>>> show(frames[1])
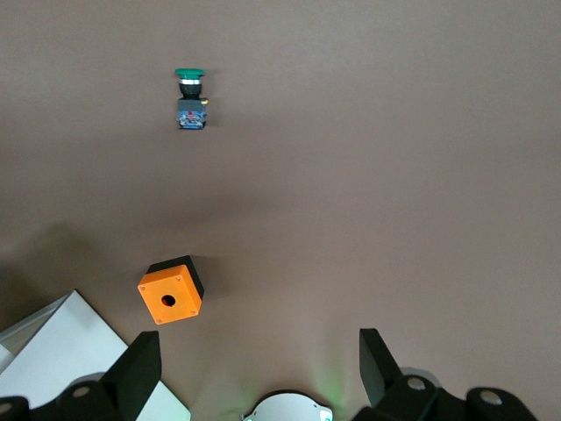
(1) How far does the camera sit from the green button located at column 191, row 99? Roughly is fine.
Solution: The green button located at column 191, row 99 appears at a camera distance of 461 mm.
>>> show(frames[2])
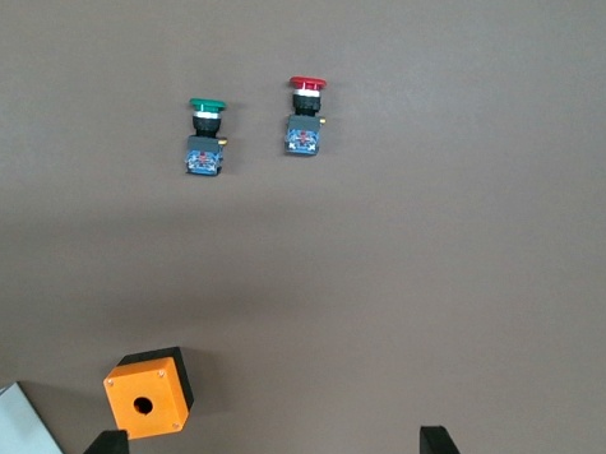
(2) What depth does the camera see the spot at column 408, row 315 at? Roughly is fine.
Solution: The image puts the spot at column 408, row 315 at a depth of 586 mm.
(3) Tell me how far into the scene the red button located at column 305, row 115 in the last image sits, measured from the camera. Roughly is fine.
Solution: The red button located at column 305, row 115 in the last image lies at roughly 527 mm from the camera.
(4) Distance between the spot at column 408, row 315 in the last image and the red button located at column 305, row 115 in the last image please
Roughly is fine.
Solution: The real-world distance between the spot at column 408, row 315 in the last image and the red button located at column 305, row 115 in the last image is approximately 262 mm.
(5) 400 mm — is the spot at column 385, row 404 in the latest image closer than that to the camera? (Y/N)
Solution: N
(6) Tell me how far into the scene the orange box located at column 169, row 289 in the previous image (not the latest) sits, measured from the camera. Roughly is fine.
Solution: The orange box located at column 169, row 289 in the previous image (not the latest) appears at a camera distance of 524 mm.
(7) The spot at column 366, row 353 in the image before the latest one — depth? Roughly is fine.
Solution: From where the picture was taken, the spot at column 366, row 353 in the image before the latest one is about 138 mm away.
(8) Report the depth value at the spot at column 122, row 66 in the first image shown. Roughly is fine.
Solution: The spot at column 122, row 66 in the first image shown is at a depth of 462 mm.
